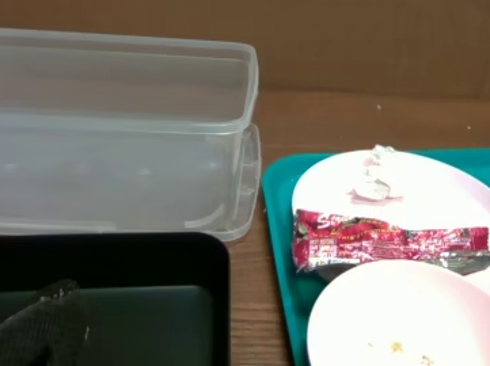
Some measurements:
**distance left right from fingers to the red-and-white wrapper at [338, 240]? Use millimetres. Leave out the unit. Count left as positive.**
-27

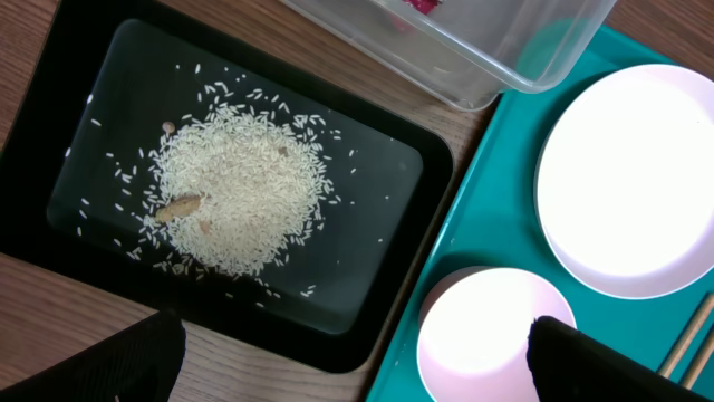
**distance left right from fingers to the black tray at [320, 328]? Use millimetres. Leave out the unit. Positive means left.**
30

